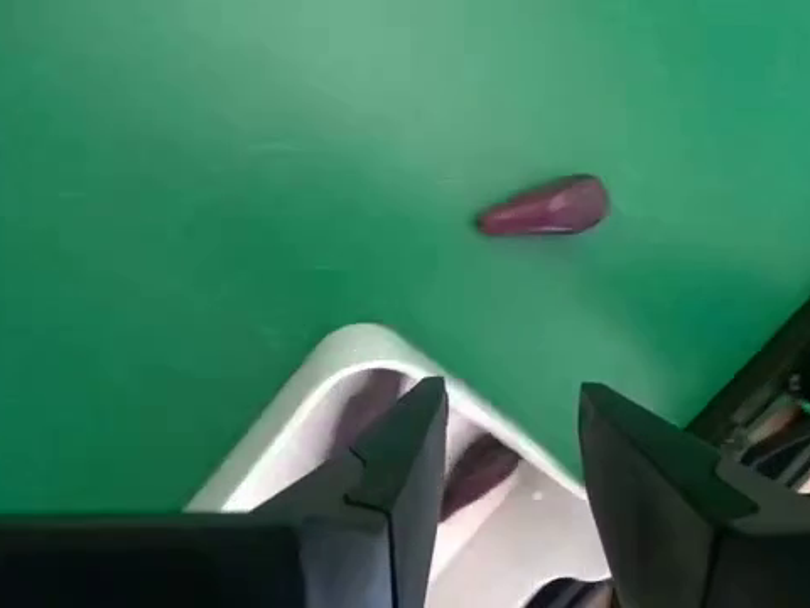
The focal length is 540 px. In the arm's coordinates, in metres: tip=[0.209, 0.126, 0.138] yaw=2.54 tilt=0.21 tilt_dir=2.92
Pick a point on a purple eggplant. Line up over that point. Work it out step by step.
Purple eggplant: at (562, 208)
Where the gripper would land: (429, 261)
Gap right in the image ≈ 0.056 m
Gap up in the image ≈ 0.024 m
Image right, in the arm's axes = (cos(yaw), sin(yaw)) = (cos(2.54), sin(2.54)) = (-0.824, 0.566)
Image up, in the arm's axes = (-sin(yaw), cos(yaw)) = (-0.566, -0.824)
Move = gap right × image right + gap up × image up = 0.056 × (-0.824, 0.566) + 0.024 × (-0.566, -0.824) = (-0.060, 0.012) m
Target = tip + move = (0.209, 0.126) + (-0.060, 0.012) = (0.149, 0.138) m
Length of the move = √((-0.060)² + 0.012²) = 0.061 m
Lined up before moving (within 0.02 m)? 0.061 ≥ 0.02, so no
